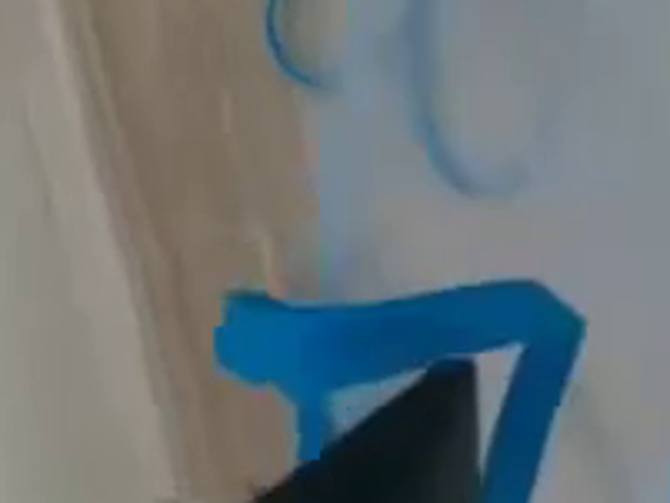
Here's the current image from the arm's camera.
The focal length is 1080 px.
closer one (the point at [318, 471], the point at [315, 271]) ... point at [318, 471]
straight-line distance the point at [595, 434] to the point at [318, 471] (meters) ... 0.199
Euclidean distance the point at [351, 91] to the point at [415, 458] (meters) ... 0.205
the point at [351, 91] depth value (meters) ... 0.280
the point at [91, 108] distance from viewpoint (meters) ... 0.292
